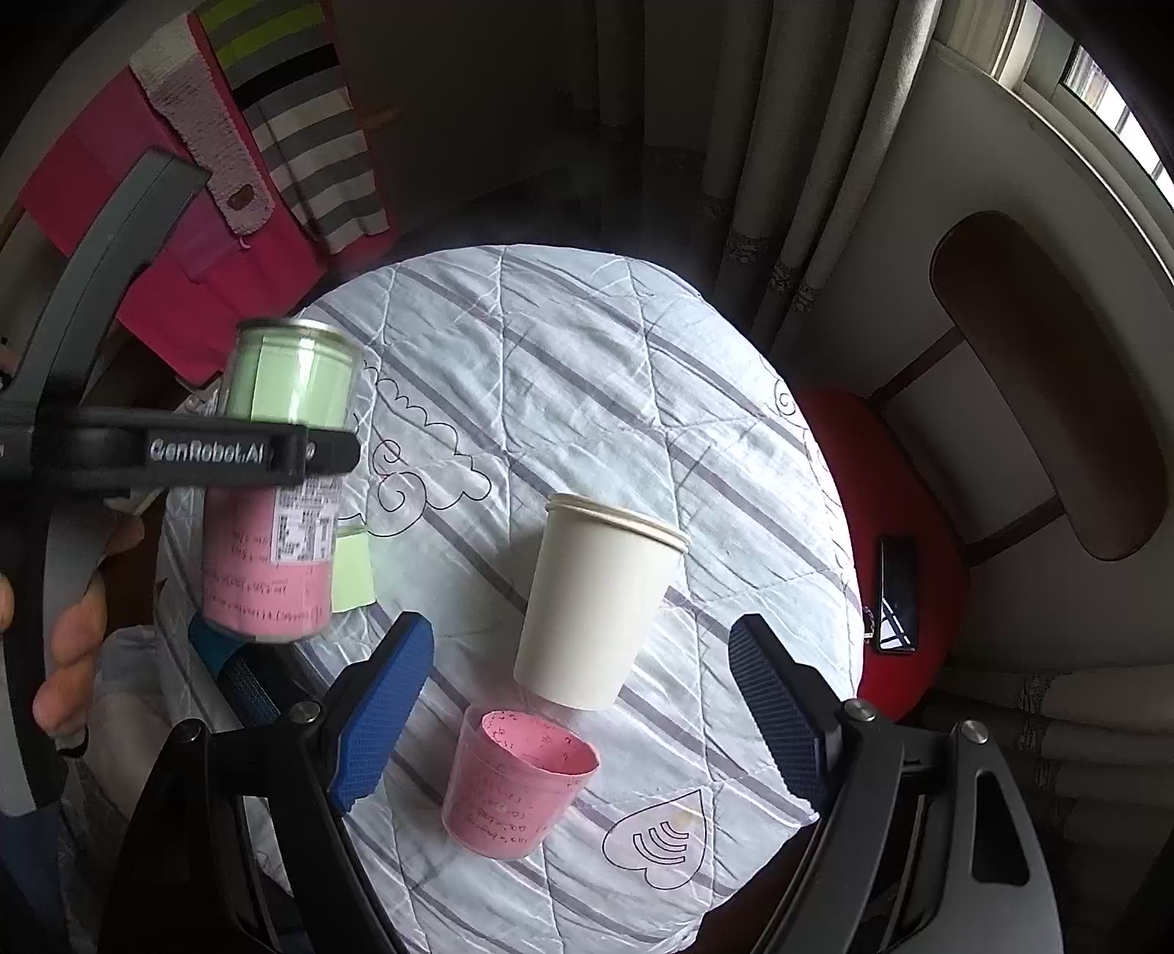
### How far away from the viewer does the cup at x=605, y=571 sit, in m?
around 0.192 m

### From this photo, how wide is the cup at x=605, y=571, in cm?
around 5.7 cm

